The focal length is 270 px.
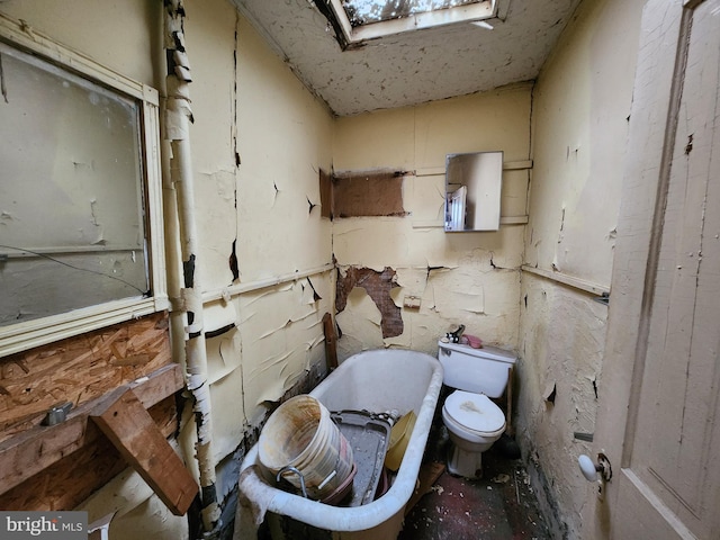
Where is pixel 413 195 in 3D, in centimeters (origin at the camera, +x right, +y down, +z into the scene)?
(43, -60, 212)

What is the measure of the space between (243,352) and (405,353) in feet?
4.06

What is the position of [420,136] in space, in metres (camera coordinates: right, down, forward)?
(0.47, -1.04, 2.06)

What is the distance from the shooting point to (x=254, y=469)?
107 cm

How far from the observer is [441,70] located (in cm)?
165

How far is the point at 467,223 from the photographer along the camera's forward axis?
1.93 metres

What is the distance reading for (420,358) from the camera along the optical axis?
203 centimetres

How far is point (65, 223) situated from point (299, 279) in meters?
1.17

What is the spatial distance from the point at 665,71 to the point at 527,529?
74.3 inches

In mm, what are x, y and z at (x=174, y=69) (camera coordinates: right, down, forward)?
(-600, -651, 861)

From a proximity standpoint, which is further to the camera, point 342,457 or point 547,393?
point 547,393

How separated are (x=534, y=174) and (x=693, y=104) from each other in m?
1.52

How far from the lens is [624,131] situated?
89 cm

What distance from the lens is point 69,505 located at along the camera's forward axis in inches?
26.9

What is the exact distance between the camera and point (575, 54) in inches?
49.1

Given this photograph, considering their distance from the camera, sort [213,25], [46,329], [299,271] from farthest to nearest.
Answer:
[299,271]
[213,25]
[46,329]

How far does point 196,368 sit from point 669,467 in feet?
4.07

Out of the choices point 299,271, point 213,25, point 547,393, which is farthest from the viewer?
point 299,271

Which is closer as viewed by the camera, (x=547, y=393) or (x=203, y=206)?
(x=203, y=206)

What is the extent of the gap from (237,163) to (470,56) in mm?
1448

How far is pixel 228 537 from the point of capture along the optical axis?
3.84 feet

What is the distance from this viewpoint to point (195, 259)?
3.07 ft

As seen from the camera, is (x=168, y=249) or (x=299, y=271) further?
(x=299, y=271)
